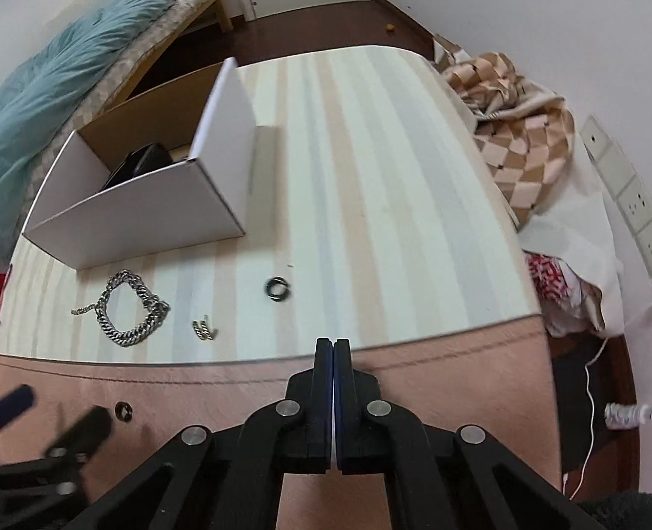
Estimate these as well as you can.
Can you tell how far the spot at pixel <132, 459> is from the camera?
Roughly 13.0 centimetres
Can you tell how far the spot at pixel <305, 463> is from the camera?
Roughly 6.0 centimetres
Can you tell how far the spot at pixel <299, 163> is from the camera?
Roughly 21.0 centimetres
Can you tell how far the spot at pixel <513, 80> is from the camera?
Roughly 54.0 centimetres
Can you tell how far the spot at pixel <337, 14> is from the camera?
Roughly 146.2 centimetres
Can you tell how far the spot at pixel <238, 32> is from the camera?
Roughly 154.3 centimetres
